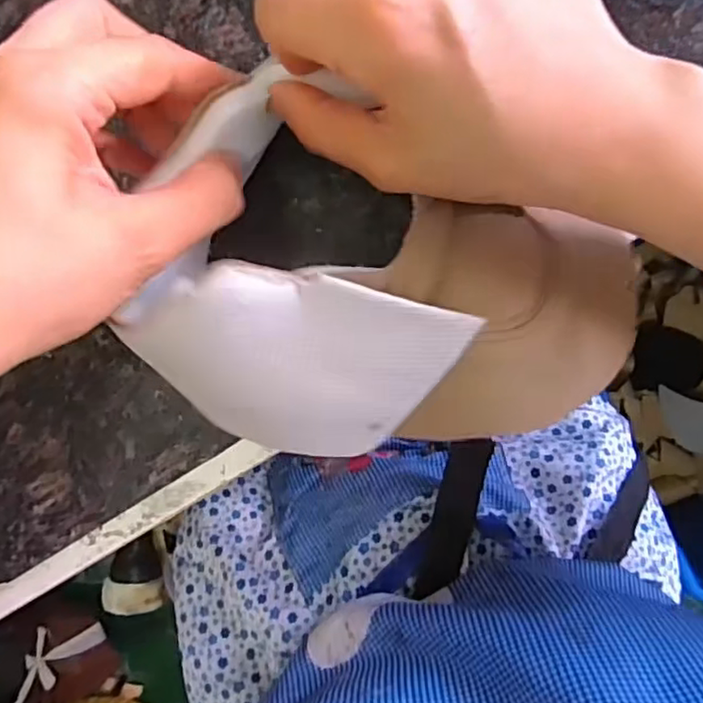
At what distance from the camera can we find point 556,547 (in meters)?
0.37

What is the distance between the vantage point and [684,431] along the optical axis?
84.3cm

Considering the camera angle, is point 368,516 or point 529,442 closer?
point 368,516

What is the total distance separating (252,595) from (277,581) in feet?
0.06

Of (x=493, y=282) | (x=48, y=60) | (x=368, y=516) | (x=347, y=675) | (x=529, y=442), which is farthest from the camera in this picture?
(x=529, y=442)

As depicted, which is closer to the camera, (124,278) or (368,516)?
(124,278)

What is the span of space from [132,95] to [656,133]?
15.9 centimetres

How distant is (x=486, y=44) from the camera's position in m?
0.17

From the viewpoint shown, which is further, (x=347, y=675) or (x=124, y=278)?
(x=347, y=675)

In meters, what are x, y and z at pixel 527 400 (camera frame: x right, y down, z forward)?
(0.065, 0.018, 0.235)

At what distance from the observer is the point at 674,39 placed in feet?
0.99

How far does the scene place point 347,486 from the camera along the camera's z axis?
1.298 ft

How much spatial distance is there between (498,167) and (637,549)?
293mm

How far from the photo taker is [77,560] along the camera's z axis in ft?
1.12

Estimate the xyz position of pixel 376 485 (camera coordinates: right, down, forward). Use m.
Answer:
(0.016, 0.080, 0.385)

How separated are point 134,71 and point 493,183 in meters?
0.12

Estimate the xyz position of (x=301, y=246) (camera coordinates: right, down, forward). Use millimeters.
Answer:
(-23, -50, 314)

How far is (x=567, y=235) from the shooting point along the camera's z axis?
0.819 feet

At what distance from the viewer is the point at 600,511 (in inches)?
15.53

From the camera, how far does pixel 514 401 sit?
23.8 centimetres

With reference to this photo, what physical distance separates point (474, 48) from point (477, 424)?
135mm

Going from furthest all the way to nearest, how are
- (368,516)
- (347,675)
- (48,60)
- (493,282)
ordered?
(368,516) → (347,675) → (493,282) → (48,60)

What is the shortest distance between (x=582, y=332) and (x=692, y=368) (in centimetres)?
69.0
